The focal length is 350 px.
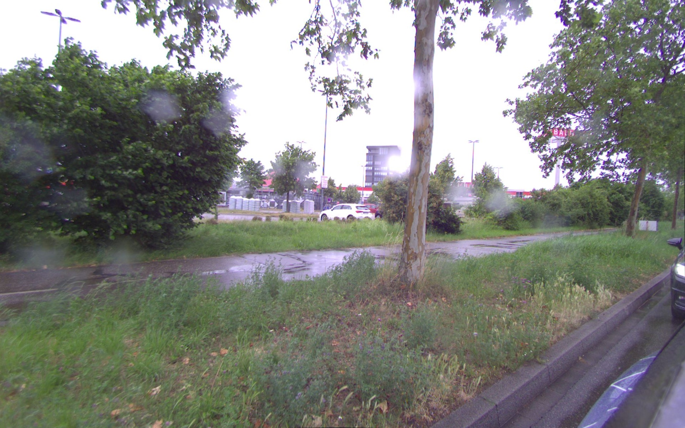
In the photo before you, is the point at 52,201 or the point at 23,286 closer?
the point at 23,286

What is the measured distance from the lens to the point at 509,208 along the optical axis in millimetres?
23318

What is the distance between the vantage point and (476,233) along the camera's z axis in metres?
18.4

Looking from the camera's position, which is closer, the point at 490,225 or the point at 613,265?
the point at 613,265

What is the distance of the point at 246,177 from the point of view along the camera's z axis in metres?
56.6

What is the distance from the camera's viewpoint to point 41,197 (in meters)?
7.84

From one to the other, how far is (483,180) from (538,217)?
37.7ft

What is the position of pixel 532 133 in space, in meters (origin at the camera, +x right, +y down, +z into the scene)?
(9.40, -3.53, 17.13)

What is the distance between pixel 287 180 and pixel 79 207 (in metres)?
29.0

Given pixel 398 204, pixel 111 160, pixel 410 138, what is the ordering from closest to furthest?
pixel 410 138 → pixel 111 160 → pixel 398 204

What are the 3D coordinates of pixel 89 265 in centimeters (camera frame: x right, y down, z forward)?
(-523, 112, 744)

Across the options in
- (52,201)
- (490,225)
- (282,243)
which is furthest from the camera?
(490,225)

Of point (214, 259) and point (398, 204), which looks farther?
point (398, 204)

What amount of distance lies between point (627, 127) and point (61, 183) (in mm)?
19136

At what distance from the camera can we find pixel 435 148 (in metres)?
4.99

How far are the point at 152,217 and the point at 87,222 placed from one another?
4.42 feet

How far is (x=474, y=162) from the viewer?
57.8 m

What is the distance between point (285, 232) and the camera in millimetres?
15116

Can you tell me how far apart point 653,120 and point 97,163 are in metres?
16.9

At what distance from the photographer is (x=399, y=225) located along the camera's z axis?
666 inches

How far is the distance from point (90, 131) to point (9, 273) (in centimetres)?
322

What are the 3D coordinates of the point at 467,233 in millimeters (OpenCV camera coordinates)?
(6926, 1192, 19000)

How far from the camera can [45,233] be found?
30.0ft
